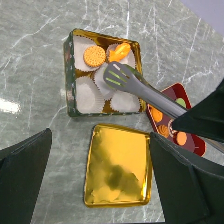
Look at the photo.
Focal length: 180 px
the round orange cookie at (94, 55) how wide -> It measures about 4.9 cm.
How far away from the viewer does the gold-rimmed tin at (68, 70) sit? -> 36.4 cm or so.
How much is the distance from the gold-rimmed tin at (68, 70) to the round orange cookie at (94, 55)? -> About 7.2 cm apart.
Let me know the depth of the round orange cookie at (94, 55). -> Its depth is about 39.8 cm.
